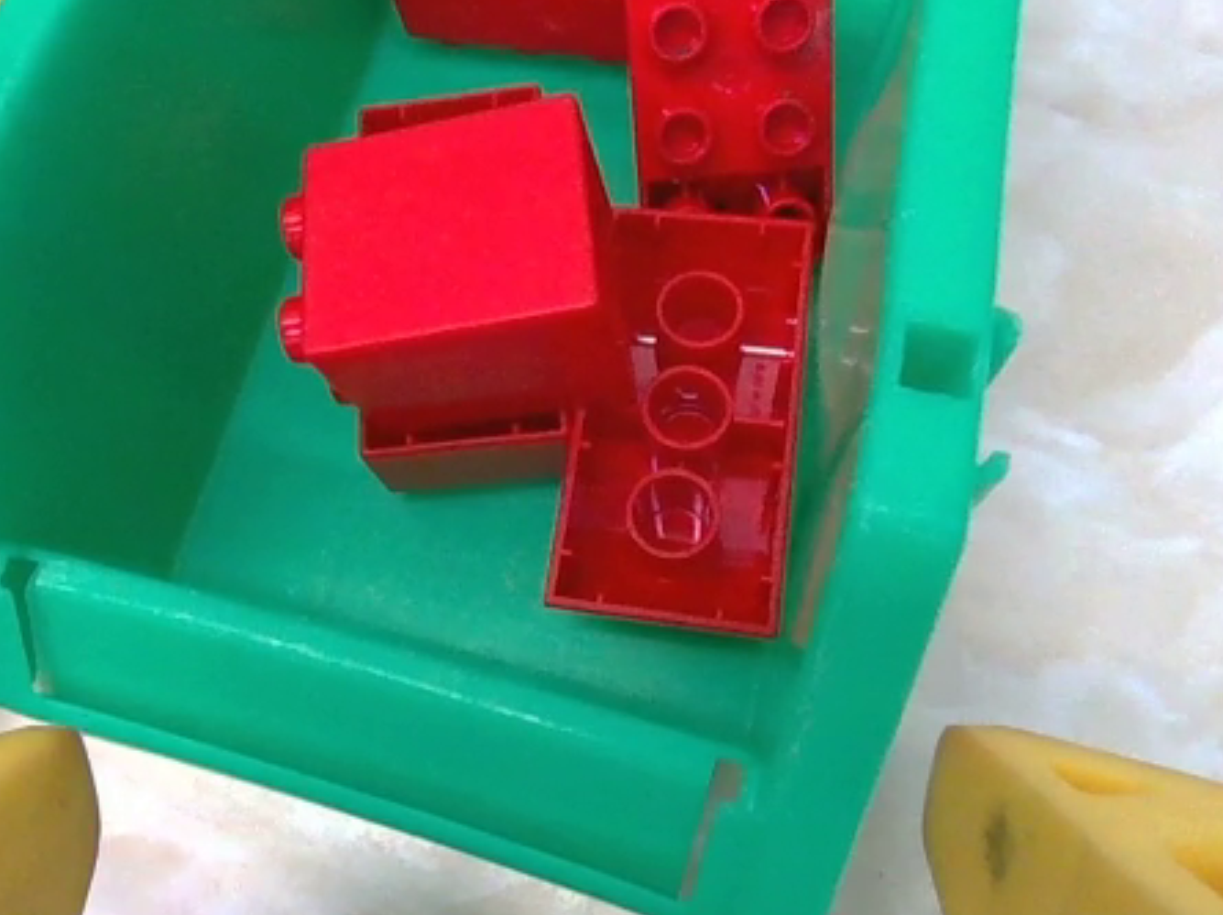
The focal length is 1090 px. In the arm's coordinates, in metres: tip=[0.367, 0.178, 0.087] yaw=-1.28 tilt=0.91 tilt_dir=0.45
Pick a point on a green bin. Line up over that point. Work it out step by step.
Green bin: pixel (42, 281)
Spot straight below the gripper: (572, 807)
Offset right in the picture ~ -0.064 m
Offset up in the picture ~ 0.063 m
Picture right, in the arm's axes = (cos(yaw), sin(yaw)) = (cos(-1.28), sin(-1.28)) = (0.287, -0.958)
Picture up, in the arm's axes = (-sin(yaw), cos(yaw)) = (0.958, 0.287)
Move = offset right * picture right + offset up * picture up = -0.064 * (0.287, -0.958) + 0.063 * (0.958, 0.287) = (0.042, 0.079) m
New position = tip + move = (0.367, 0.178) + (0.042, 0.079) = (0.409, 0.257) m
Length of the move = sqrt(0.042**2 + 0.079**2) = 0.089 m
Lined up to begin with (within 0.02 m)? 0.089 >= 0.02, so no
